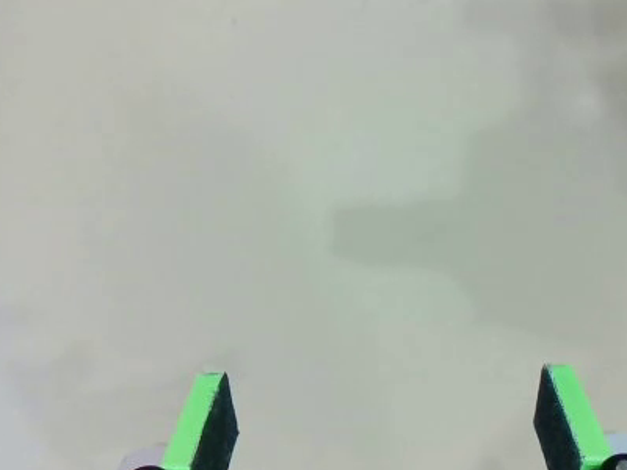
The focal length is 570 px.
does the spot at 474,431 sit further than 700 millimetres away from the lens
(Y/N)
=> N
Using depth, how far is the spot at 544,201 from the spot at 52,44?
=> Approx. 299 millimetres
Please give distance of the spot at 514,398 from the spot at 256,204.
=> Approx. 183 millimetres
Camera-to-spot at 514,398 range?
=> Approx. 304 millimetres
How far does the camera sit from the spot at 544,201?
=> Approx. 276 millimetres
please estimate depth for the spot at 171,334
=> Approx. 337 millimetres
Now find how far the spot at 171,334 is from the spot at 474,431.
=> Approx. 189 millimetres
quick q: the spot at 256,204 under 720 millimetres from the cam? (Y/N)
=> Y
